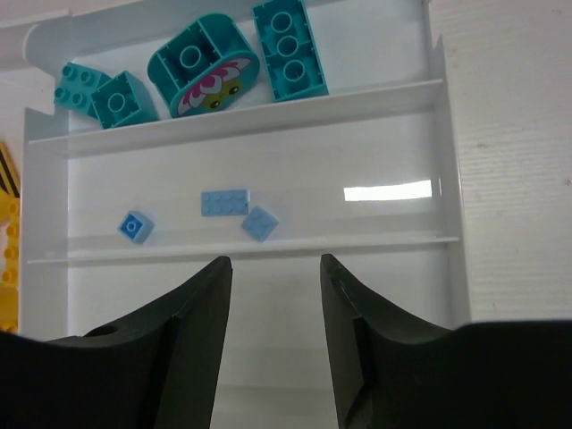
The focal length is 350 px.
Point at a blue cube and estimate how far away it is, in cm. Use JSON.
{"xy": [136, 227], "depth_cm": 23.2}
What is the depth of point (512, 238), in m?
0.19
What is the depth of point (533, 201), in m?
0.19
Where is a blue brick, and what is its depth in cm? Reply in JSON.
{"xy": [259, 223], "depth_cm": 21.5}
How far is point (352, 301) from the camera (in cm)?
9.3
